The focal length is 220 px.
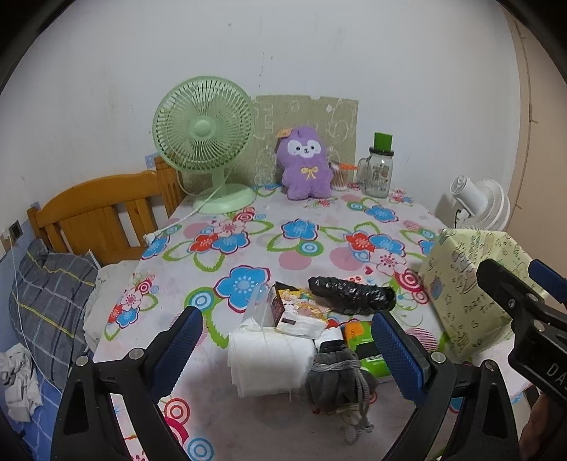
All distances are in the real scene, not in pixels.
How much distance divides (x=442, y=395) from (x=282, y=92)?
68.3cm

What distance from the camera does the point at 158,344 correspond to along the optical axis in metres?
0.07

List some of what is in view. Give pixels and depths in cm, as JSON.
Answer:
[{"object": "rigid green desk fan", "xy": [205, 141], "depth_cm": 37.0}, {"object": "fluffy purple plush toy", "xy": [306, 163], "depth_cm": 52.8}, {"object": "printed tissue packet", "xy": [297, 308], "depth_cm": 20.7}, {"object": "flowered tablecloth", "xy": [247, 231], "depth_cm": 43.7}, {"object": "white folded cloth roll", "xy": [266, 358], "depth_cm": 17.8}, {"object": "grey drawstring pouch", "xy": [333, 372], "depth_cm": 15.4}]

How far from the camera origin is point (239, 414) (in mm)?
161

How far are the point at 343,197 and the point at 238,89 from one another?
1.269 ft

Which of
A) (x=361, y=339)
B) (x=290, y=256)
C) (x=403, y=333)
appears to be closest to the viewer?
(x=403, y=333)

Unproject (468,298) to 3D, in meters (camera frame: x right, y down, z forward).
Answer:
(0.207, 0.057, 0.178)

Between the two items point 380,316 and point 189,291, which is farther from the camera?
point 189,291

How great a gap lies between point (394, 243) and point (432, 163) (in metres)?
0.56

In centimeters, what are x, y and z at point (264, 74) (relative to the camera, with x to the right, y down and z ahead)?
(-6.0, -49.2, 47.4)

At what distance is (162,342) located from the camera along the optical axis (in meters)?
0.07

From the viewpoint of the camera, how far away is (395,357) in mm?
77

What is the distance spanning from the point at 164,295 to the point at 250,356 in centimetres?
18.8

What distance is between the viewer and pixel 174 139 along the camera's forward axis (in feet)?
1.18

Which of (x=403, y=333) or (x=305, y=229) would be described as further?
(x=305, y=229)

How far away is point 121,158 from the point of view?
0.53 m

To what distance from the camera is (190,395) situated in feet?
0.57

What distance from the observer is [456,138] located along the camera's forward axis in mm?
602
